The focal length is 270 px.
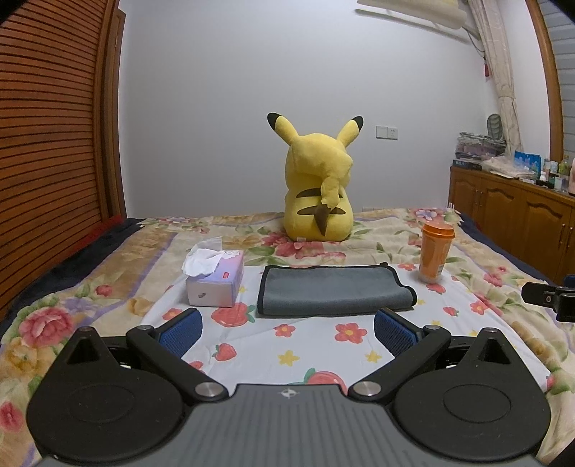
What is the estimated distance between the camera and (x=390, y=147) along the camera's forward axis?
5.566 ft

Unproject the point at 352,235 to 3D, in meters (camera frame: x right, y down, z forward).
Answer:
(0.216, -0.047, 0.921)

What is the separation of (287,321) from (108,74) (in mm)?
1019

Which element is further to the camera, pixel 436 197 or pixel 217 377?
pixel 436 197

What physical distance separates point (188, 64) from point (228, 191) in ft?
3.174

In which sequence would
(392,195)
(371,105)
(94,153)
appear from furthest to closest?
(392,195), (371,105), (94,153)

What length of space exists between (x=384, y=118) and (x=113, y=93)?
1.920 m

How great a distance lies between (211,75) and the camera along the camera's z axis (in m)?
1.447

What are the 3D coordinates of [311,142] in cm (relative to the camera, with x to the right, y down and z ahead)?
(6.0, -31.7, 75.2)

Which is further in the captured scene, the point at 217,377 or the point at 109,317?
the point at 109,317

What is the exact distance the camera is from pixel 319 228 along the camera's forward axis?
802 mm

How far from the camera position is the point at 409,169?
1.760 meters

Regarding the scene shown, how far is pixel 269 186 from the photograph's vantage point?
1758 mm

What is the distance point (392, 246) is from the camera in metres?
0.804

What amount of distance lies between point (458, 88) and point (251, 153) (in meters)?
1.704

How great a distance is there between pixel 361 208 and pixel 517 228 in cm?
109.9

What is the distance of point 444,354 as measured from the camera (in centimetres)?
8.4

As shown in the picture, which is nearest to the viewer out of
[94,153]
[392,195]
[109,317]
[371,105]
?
[109,317]

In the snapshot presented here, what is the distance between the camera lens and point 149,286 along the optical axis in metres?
0.547

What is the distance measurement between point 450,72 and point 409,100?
0.505 metres

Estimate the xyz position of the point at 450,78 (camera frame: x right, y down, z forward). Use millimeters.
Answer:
(1242, -1320, 1481)

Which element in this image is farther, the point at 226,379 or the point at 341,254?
the point at 341,254

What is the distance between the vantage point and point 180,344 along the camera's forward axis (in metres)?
0.115
